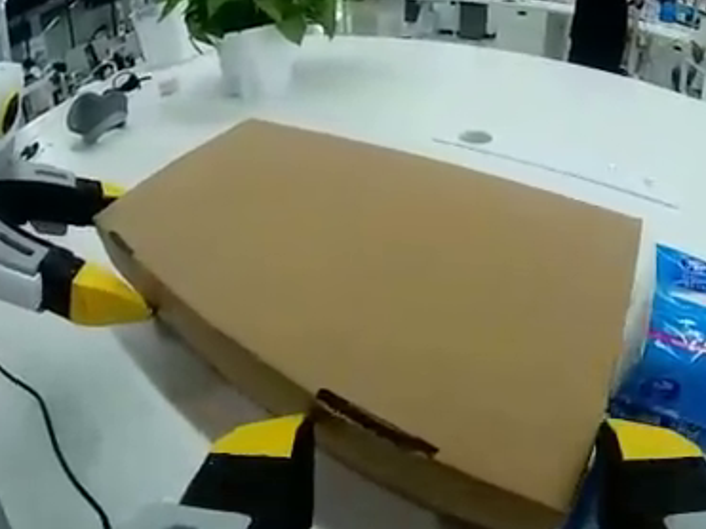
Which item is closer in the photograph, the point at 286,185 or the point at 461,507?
the point at 461,507

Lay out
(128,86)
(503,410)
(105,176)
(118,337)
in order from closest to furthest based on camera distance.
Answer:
(503,410) < (118,337) < (105,176) < (128,86)

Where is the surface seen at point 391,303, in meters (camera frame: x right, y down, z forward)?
(0.013, 0.014, 0.138)

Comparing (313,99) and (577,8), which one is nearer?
(313,99)

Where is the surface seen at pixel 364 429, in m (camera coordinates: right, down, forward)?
(0.002, 0.047, 0.108)

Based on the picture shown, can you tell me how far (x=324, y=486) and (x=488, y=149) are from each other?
15.31 inches

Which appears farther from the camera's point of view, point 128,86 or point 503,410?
point 128,86

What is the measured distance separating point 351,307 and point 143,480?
0.176m

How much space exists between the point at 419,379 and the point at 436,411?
1.2cm

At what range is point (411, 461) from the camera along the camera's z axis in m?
0.103

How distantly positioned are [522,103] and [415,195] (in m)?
0.475

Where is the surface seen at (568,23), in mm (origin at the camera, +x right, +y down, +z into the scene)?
(1620, -1950, 2440)

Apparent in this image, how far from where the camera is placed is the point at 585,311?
0.398 ft

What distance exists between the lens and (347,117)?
0.543 meters

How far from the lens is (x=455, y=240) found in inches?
6.25

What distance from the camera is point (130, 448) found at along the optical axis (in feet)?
0.666

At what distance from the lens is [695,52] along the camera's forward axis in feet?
4.437

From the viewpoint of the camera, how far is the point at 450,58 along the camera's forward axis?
0.800 metres

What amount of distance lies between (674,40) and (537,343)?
10.116 feet

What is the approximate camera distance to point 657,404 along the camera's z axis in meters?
0.154

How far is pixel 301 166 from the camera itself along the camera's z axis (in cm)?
22.4

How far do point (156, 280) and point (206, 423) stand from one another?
9.7cm

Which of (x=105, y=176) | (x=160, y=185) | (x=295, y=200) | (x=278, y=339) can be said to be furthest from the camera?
(x=105, y=176)
